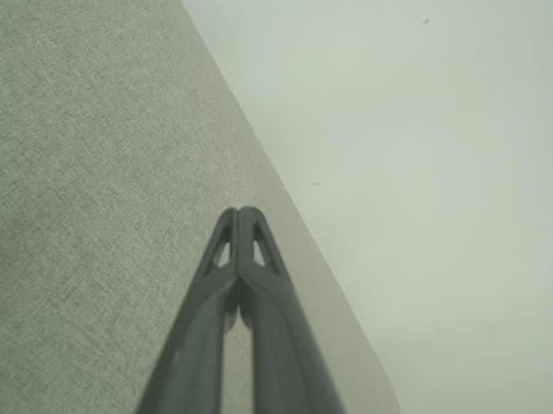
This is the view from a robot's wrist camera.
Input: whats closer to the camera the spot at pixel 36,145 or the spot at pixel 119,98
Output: the spot at pixel 36,145
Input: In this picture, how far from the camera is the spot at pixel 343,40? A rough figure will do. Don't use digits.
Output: fifty-six centimetres
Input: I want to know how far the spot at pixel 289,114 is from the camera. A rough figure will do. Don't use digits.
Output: sixty-two centimetres
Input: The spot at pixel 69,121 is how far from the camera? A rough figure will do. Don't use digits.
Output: nineteen centimetres
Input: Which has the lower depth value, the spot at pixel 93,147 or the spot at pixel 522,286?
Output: the spot at pixel 93,147
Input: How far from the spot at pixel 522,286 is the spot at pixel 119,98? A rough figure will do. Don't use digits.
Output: eighty-four centimetres
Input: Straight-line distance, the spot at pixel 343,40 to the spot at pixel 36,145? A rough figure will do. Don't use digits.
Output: fifty centimetres
